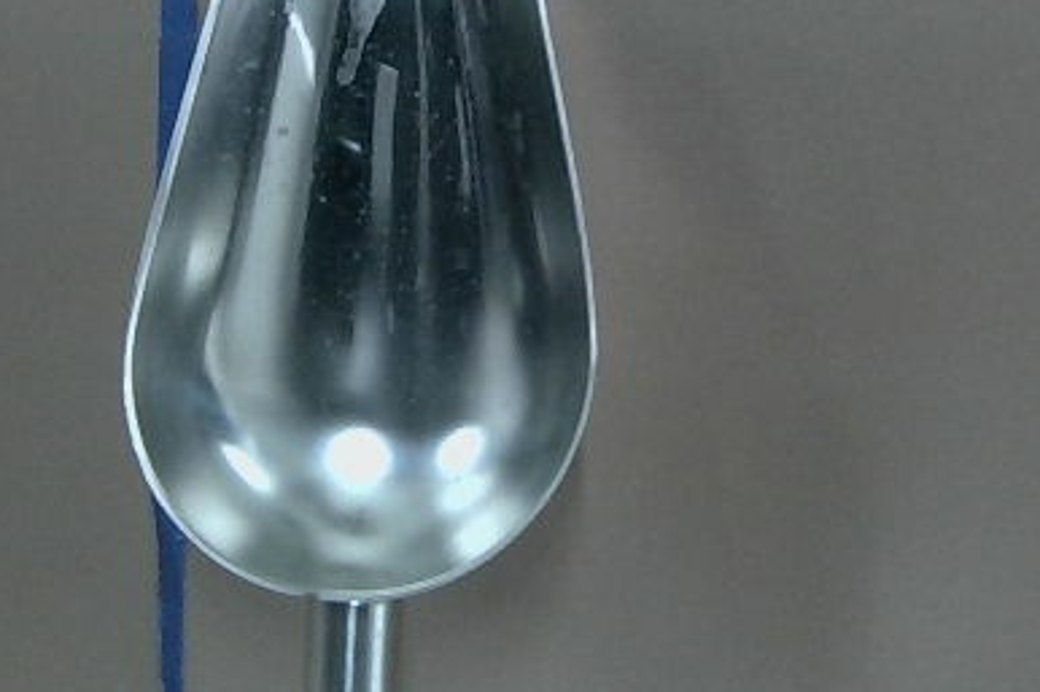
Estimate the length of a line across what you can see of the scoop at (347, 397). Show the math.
Real span ≈ 10.3 cm
Endpoints: (127, 397), (588, 397)
Span in the image = 588 - 127 = 461 px
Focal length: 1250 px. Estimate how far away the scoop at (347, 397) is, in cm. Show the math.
Distance = focal length · real span / span in the image = 1250 · 10.3 / 461 = 27.9 cm
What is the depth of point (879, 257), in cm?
28.0
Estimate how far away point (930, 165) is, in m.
0.28
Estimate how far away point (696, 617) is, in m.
0.29
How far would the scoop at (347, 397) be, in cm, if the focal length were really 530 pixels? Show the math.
Distance = focal length · real span / span in the image = 530 · 10.3 / 461 = 11.8 cm
